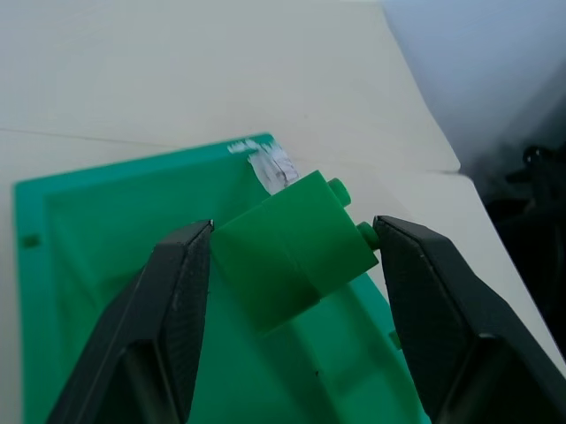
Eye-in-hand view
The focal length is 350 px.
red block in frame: False.
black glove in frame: False.
more distant: point (334,200) or point (147,296): Point (334,200).
